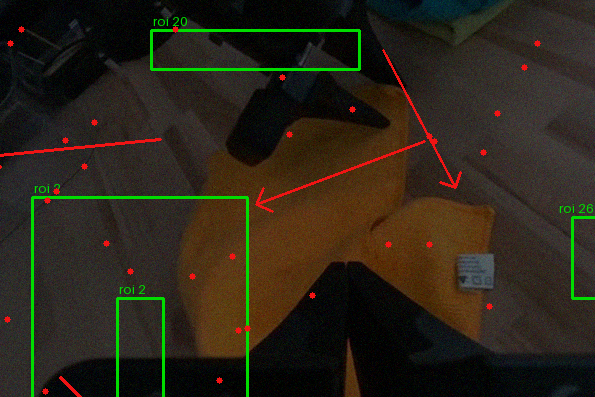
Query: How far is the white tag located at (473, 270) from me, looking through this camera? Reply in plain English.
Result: It's roughly 224 mm from the lens.
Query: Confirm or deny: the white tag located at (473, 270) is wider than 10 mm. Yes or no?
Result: Yes
